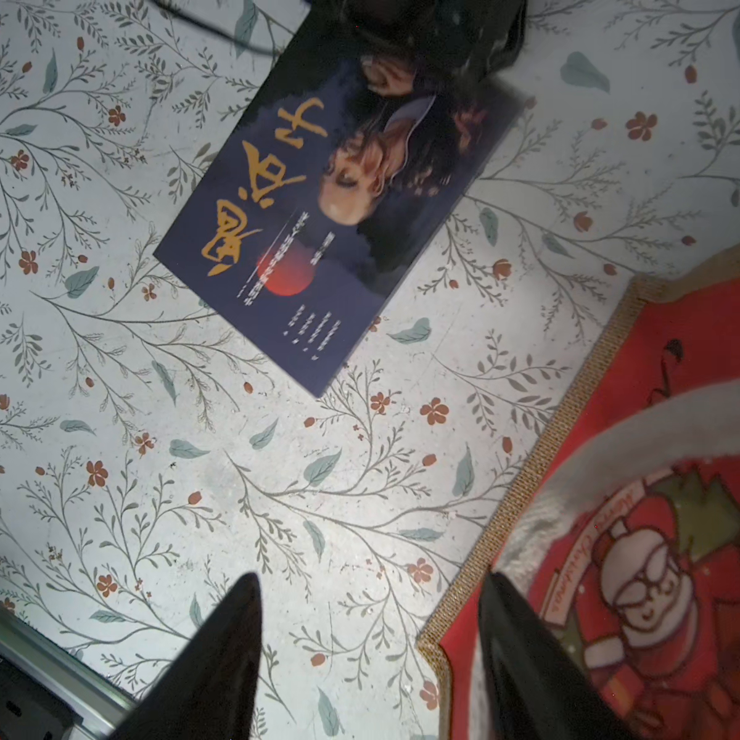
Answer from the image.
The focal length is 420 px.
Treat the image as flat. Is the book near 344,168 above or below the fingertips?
Above.

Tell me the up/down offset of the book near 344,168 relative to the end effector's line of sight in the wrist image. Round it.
7 cm up.

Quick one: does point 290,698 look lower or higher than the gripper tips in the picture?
Lower.

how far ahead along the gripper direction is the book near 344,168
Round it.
Roughly 24 cm.

